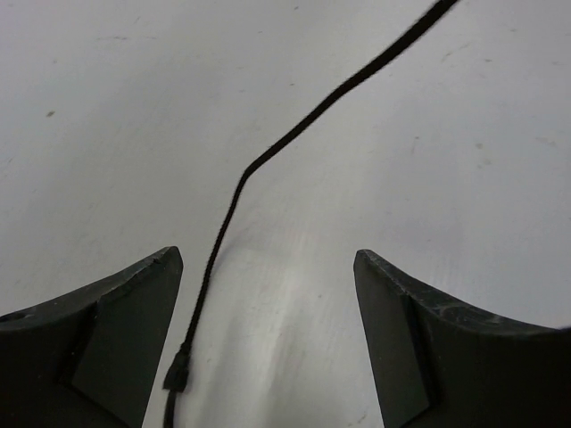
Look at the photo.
What's the as-the-crow-flies distance from the surface at 359,389 to the surface at 42,381? Tell me briefly.
Answer:
About 0.183 meters, straight-line.
What's the as-the-crow-flies distance from the surface at 193,209 to the surface at 453,119? Tell me briefly.
Answer:
About 0.227 meters, straight-line.
What's the as-the-crow-flies distance from the surface at 331,257 to the surface at 411,145? Tell me briefly.
Answer:
About 0.117 meters, straight-line.
When you look at this picture and think about how far things are from the camera, which would you say is nearer, the surface at 359,389 or the surface at 453,119? Answer in a sentence.
Answer:
It's the surface at 359,389.
Range to the surface at 193,209? Answer in a sentence.
Answer:
It's about 0.270 meters away.
